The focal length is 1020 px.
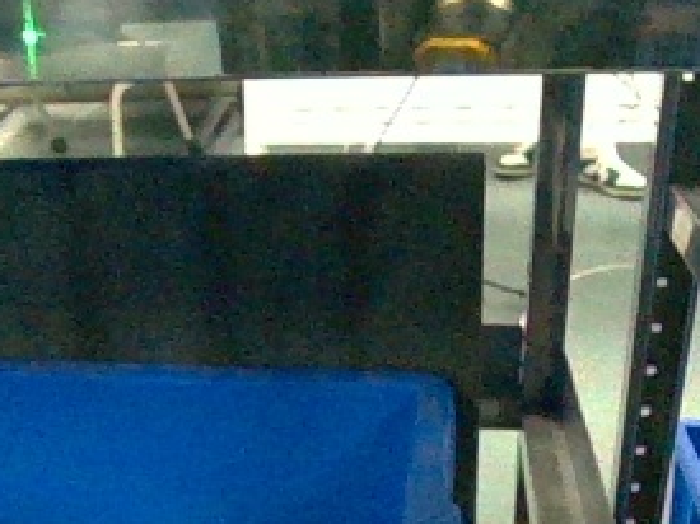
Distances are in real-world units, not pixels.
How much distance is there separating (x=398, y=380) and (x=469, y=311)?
1.83 inches

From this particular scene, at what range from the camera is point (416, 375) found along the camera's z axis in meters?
0.490

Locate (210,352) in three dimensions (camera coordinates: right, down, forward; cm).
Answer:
(-7.1, 4.5, 50.6)

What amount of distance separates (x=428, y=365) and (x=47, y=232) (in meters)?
0.198

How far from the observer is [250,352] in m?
0.503

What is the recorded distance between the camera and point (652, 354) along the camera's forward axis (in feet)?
3.029

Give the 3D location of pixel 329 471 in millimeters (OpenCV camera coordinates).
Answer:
(-11, 104, 497)

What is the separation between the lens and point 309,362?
0.501 metres

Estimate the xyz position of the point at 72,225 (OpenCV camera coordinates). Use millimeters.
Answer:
(-137, -18, 498)

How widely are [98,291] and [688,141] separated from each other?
570mm

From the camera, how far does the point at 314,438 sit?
19.41 inches

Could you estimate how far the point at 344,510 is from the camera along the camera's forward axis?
50.3 cm

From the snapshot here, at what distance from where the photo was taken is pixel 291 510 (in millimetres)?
508

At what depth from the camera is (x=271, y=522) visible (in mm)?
512

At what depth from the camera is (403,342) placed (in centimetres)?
49.2
